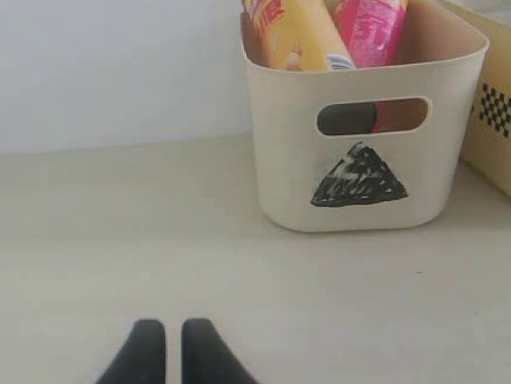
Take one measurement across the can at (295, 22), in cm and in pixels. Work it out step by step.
Actual span: about 6.1 cm
Edges: (258, 37), (327, 11)
Span in pixels = sqrt((327 - 258)^2 + (37 - 11)^2) = 74 px
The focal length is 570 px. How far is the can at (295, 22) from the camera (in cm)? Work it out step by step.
Distance = focal length * actual span / span in pixels = 570 * 6.1 / 74 = 47.0 cm
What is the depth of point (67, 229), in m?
0.53
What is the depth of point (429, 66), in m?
0.38
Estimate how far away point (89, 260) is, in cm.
48.2
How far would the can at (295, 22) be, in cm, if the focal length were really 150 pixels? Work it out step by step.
Distance = focal length * actual span / span in pixels = 150 * 6.1 / 74 = 12.4 cm
